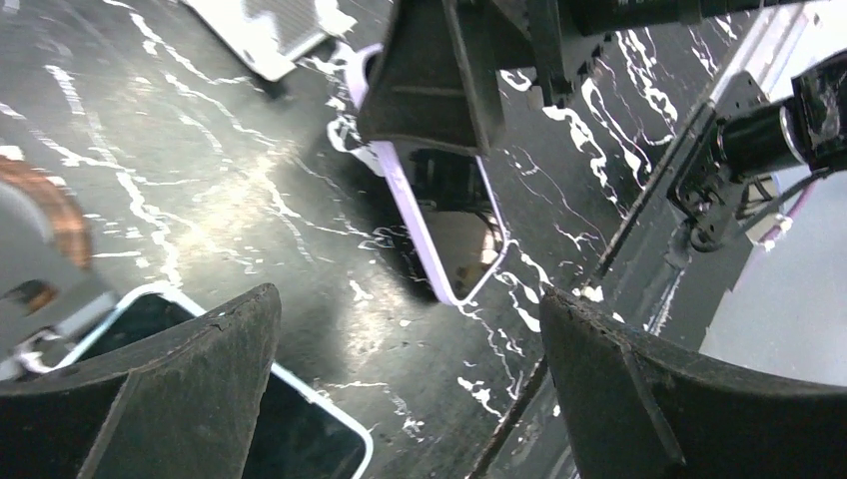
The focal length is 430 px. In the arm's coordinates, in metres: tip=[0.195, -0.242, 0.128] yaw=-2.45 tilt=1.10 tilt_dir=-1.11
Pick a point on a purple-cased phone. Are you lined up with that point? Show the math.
Purple-cased phone: at (407, 195)
Where the gripper would land if lowered vertically: (329, 305)
Gap right in the picture ≈ 0.027 m
Gap up in the picture ≈ 0.057 m
Picture right, in the arm's axes = (cos(yaw), sin(yaw)) = (cos(-2.45), sin(-2.45)) = (-0.770, -0.638)
Picture up, in the arm's axes = (-sin(yaw), cos(yaw)) = (0.638, -0.770)
Move = gap right · picture right + gap up · picture up = 0.027 · (-0.770, -0.638) + 0.057 · (0.638, -0.770) = (0.016, -0.061) m
New position = tip + move = (0.195, -0.242) + (0.016, -0.061) = (0.211, -0.303) m
Distance to move = √(0.016² + (-0.061)²) = 0.063 m
Lined up (within 0.02 m)? 0.063 ≥ 0.02, so no
